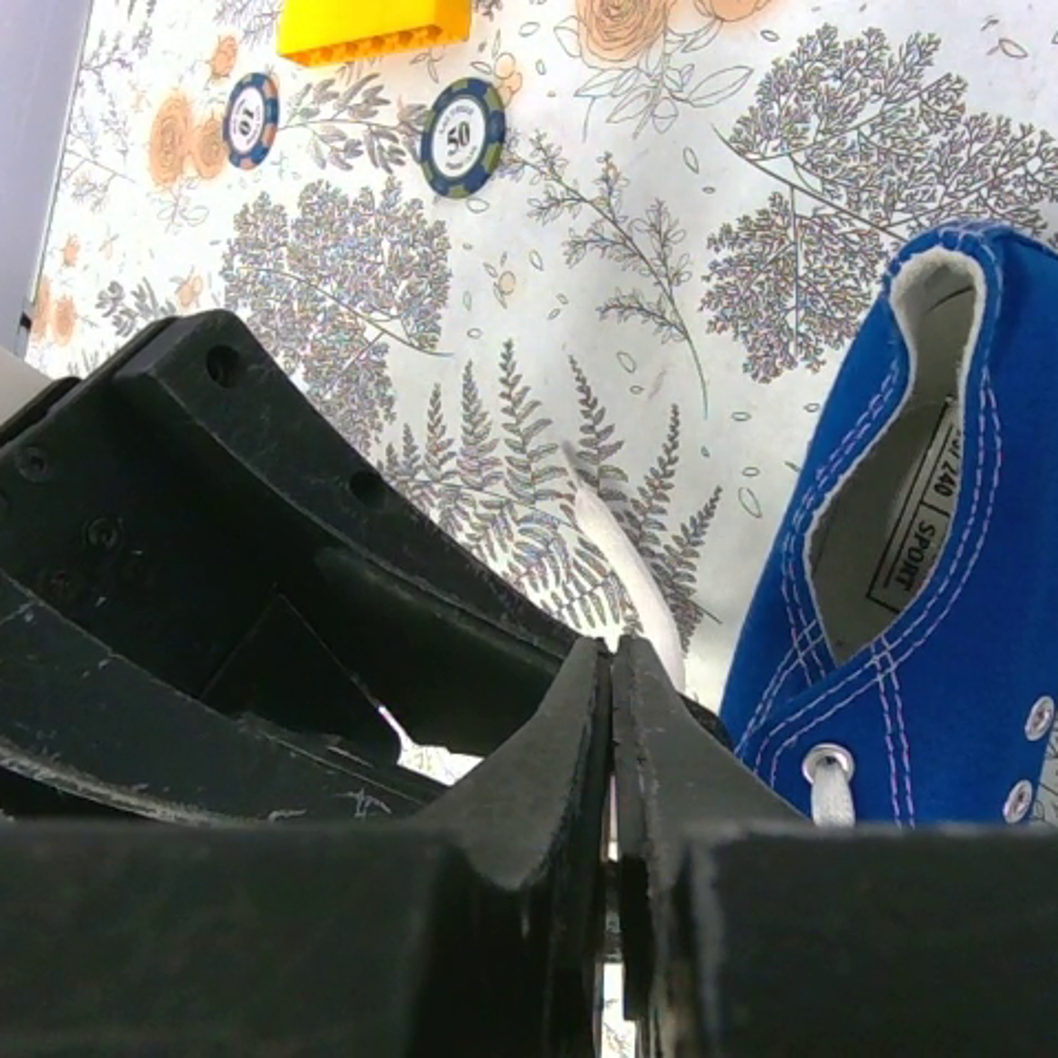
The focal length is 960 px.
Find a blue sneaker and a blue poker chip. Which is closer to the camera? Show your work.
Blue sneaker: at (990, 452), depth ≈ 15.7 cm
Blue poker chip: at (250, 122), depth ≈ 41.0 cm
Depths: 15.7 < 41.0
Closer: blue sneaker
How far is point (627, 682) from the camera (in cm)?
12.1
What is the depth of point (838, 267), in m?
0.242
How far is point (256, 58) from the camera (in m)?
0.406
